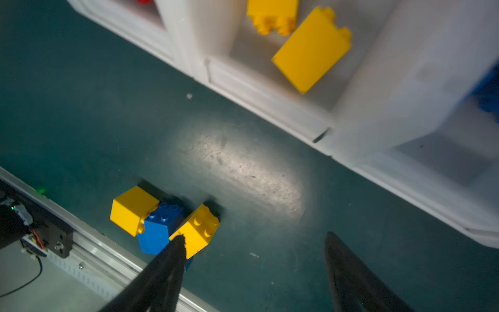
How far forward is the yellow lego at (317, 44), measured from the fingertips along where the gripper points? Round it. Reply in plain English.
Answer:
About 6 cm along the axis.
in gripper-cam coordinates, is the yellow lego at (317, 44) an up move or a down move? Reply in plain English.
Answer:
Camera frame says up.
what sideways move puts the gripper in line with the studs-up blue brick at (163, 220)? Round it. Reply in plain English.
Answer:
Something like 9 cm to the left.
Find the left/right offset of the yellow brick at (198, 228) relative to the tips of the gripper. Round it. Reply in plain English.
Answer:
Something like 5 cm to the left.
how far do the fingers have to go forward to get to the yellow brick at (198, 228)
Round it. Reply in plain English.
Answer:
Something like 7 cm.
Relative to the hand, does the yellow lego at (317, 44) fall on the left or right? Reply in plain English.
Answer:
Right.
